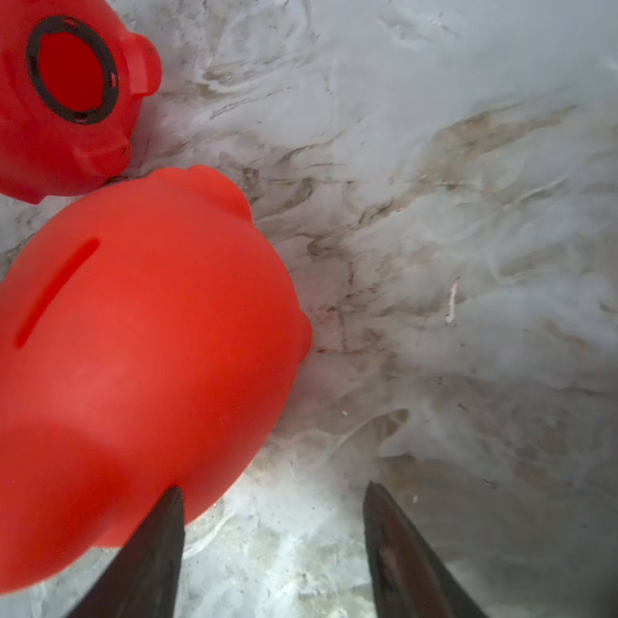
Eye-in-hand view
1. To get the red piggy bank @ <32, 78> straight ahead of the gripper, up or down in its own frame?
up
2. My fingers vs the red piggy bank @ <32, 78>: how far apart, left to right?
117 mm to the left
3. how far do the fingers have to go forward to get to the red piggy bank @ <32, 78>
130 mm
